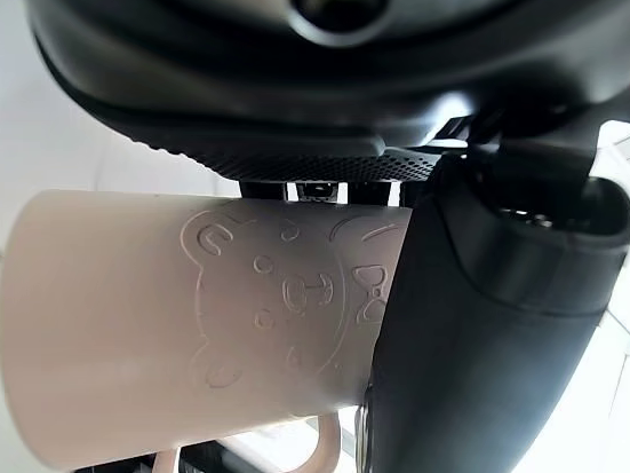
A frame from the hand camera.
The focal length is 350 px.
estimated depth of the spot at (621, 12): 4.3 cm
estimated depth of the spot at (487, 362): 6.5 cm
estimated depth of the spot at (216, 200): 10.3 cm
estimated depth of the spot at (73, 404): 8.1 cm
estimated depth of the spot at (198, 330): 9.1 cm
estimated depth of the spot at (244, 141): 6.5 cm
